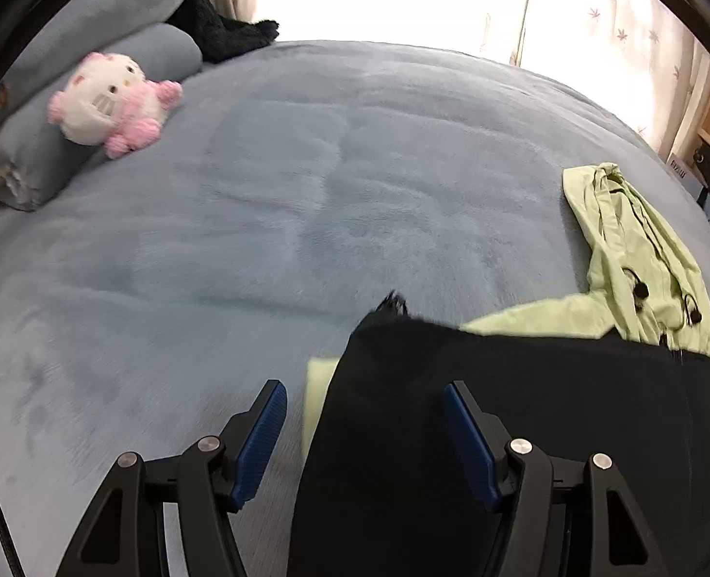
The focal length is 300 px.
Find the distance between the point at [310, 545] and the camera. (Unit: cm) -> 9.9 centimetres.
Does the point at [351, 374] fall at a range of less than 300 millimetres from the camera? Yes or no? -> Yes.
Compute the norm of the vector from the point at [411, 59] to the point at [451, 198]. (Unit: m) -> 0.583 metres.
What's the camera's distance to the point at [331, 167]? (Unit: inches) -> 11.3 inches.
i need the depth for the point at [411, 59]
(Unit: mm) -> 574 millimetres.
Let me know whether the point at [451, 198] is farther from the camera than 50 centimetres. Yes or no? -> No.
